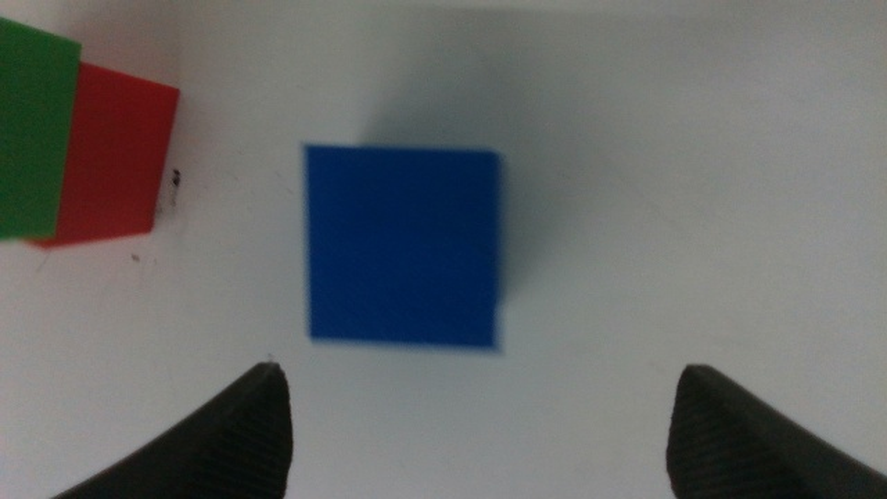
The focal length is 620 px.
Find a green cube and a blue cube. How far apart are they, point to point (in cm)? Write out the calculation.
Green cube: at (38, 54), depth ≈ 14.5 cm
Blue cube: at (402, 201), depth ≈ 16.1 cm
Offset in the image plane ≈ 9.0 cm
Depth offset = 16.1 - 14.5 = 1.6 cm
Distance = √(offset in the image plane² + depth offset²) = √(9.0² + 1.6²) = 9.1 cm
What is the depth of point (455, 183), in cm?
16.0
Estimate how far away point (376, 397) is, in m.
0.22
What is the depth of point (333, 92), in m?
0.21
